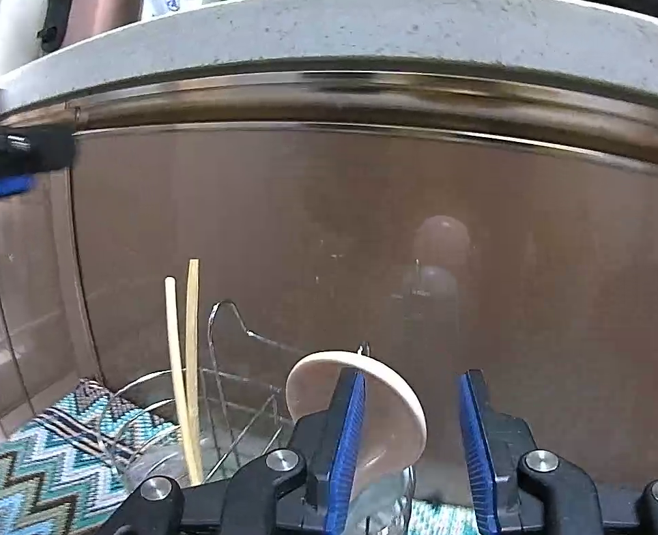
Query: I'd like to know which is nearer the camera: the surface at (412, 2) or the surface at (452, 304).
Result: The surface at (412, 2).
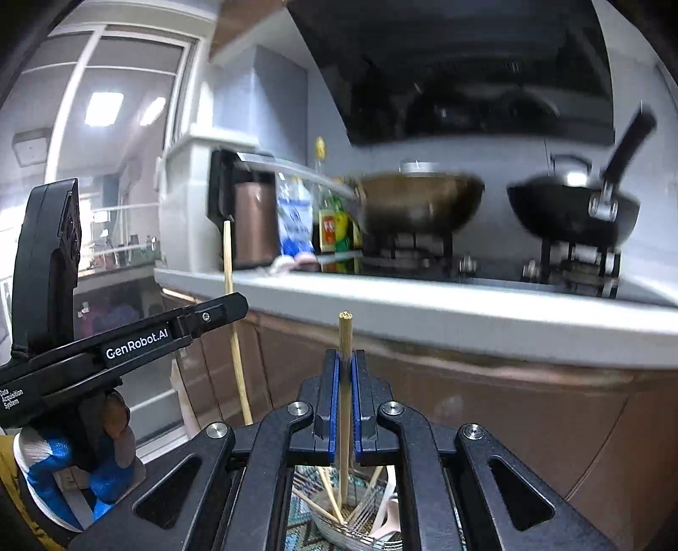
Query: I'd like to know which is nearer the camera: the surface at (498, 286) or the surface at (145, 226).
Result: The surface at (498, 286).
